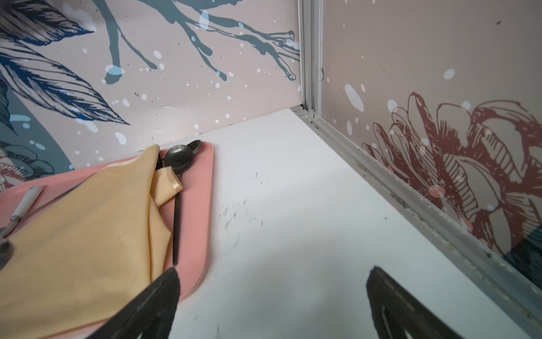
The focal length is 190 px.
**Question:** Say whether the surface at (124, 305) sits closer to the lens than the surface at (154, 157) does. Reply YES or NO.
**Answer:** YES

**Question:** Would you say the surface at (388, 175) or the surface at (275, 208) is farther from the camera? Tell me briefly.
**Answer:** That would be the surface at (388, 175).

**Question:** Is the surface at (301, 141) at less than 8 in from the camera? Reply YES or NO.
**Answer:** NO

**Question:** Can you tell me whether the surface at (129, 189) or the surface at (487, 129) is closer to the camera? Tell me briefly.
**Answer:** The closer one is the surface at (487, 129).

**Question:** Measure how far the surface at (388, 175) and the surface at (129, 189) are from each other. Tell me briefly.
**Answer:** Estimated: 15.2 in.

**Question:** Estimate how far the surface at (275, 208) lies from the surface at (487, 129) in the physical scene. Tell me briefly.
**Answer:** Around 9.9 in.

